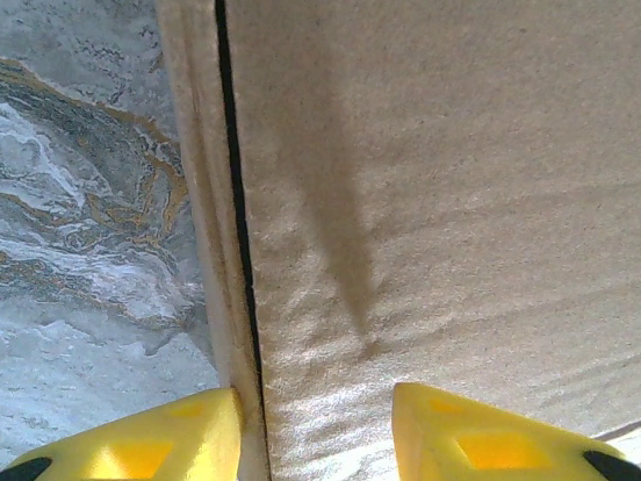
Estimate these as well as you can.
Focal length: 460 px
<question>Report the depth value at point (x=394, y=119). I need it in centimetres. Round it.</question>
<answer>12 cm</answer>
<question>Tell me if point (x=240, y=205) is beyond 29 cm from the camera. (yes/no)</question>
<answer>no</answer>
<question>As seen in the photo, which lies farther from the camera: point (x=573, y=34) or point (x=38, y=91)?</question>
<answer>point (x=573, y=34)</answer>
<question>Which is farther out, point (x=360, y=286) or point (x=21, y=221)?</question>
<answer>point (x=360, y=286)</answer>
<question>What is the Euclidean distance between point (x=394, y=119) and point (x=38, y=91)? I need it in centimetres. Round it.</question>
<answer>8 cm</answer>
